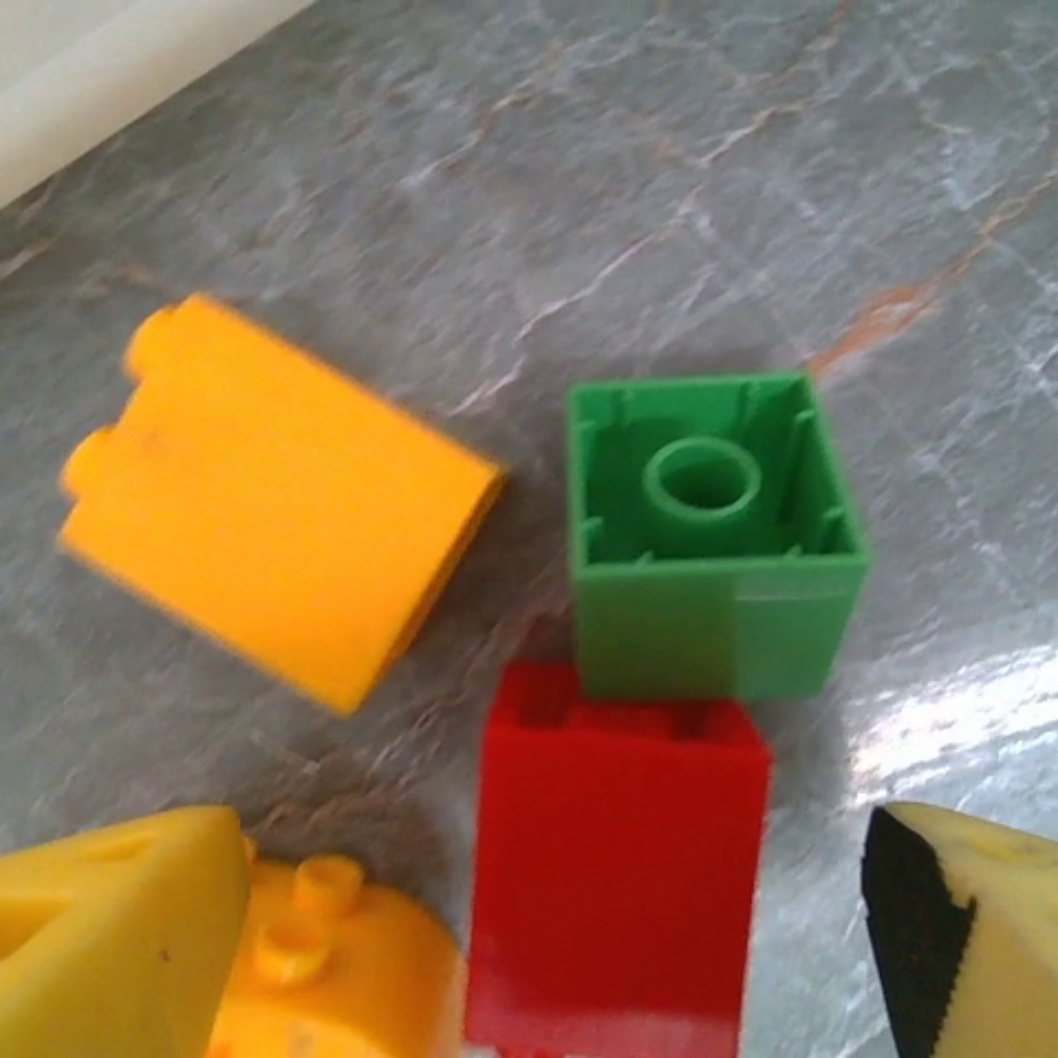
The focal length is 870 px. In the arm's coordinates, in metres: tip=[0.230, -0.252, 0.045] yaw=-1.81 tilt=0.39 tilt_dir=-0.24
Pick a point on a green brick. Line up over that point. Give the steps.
Green brick: at (757, 578)
Where the gripper would land: (540, 846)
Offset right in the picture ≈ 0.023 m
Offset up in the picture ≈ 0.029 m
Picture right, in the arm's axes = (cos(yaw), sin(yaw)) = (cos(-1.81), sin(-1.81)) = (-0.237, -0.972)
Picture up, in the arm's axes = (-sin(yaw), cos(yaw)) = (0.972, -0.237)
Move = offset right × picture right + offset up × picture up = 0.023 × (-0.237, -0.972) + 0.029 × (0.972, -0.237) = (0.023, -0.029) m
Target = tip + move = (0.230, -0.252) + (0.023, -0.029) = (0.253, -0.281) m
Distance to move = √(0.023² + (-0.029)²) = 0.037 m
Lined up already (within 0.02 m)? 0.037 ≥ 0.02, so no
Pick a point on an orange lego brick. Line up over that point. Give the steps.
Orange lego brick: at (272, 505)
Where the gripper would land: (540, 846)
Offset right in the picture ≈ -0.029 m
Offset up in the picture ≈ 0.038 m
Picture right, in the arm's axes = (cos(yaw), sin(yaw)) = (cos(-1.81), sin(-1.81)) = (-0.237, -0.972)
Picture up, in the arm's axes = (-sin(yaw), cos(yaw)) = (0.972, -0.237)
Move = offset right × picture right + offset up × picture up = -0.029 × (-0.237, -0.972) + 0.038 × (0.972, -0.237) = (0.044, 0.019) m
Target = tip + move = (0.230, -0.252) + (0.044, 0.019) = (0.274, -0.233) m
Distance to move = √(0.044² + 0.019²) = 0.048 m
Lined up already (within 0.02 m)? 0.048 ≥ 0.02, so no
